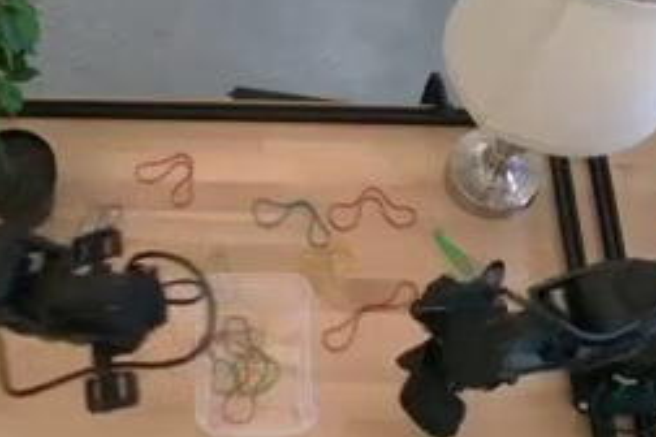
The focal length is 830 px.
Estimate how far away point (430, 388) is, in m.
0.786
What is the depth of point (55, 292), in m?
0.691
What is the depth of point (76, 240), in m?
0.849
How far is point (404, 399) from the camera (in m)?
0.791
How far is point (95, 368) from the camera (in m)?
0.822
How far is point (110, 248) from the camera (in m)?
0.831
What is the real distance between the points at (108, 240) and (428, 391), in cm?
34.5
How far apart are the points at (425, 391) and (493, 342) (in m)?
0.112
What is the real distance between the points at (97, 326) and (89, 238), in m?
0.176
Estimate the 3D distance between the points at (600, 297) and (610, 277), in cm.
2.1
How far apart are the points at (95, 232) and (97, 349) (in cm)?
11.8
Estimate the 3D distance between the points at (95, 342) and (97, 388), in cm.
4.5
